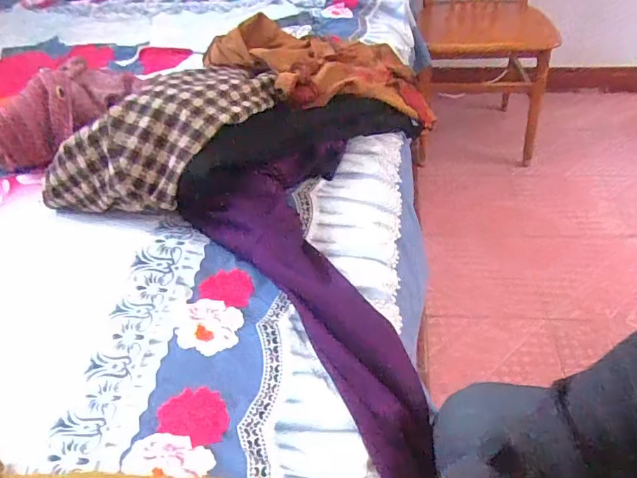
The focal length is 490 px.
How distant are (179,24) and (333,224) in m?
0.937

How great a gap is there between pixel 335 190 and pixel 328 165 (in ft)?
0.227

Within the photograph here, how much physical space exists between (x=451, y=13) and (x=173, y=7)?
0.890 meters

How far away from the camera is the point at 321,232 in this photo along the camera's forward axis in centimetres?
76.2

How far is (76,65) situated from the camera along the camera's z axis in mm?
947

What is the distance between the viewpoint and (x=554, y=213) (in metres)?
1.457

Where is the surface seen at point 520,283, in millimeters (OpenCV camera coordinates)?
(537, 118, 1270)

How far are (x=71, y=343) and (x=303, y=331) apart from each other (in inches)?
11.02

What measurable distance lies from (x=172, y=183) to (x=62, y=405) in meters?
0.311

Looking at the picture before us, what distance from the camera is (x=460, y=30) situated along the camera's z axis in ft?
5.599

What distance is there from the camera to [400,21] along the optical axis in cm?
134.5

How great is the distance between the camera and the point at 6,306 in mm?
668

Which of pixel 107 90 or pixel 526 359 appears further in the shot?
pixel 526 359

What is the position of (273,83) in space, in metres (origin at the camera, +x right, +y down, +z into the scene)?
(-0.076, -0.267, 0.857)

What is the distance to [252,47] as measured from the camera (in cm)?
92.1

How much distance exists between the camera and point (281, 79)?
0.864 metres

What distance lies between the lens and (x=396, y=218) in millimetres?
805

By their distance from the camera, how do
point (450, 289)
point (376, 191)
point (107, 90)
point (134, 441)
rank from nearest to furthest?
1. point (134, 441)
2. point (376, 191)
3. point (107, 90)
4. point (450, 289)

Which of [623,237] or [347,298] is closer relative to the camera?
[347,298]

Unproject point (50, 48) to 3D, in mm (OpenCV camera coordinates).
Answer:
(-632, -452, 1224)

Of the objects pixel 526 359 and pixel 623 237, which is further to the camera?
pixel 623 237

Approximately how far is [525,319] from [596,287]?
235mm

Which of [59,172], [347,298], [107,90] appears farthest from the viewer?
[107,90]
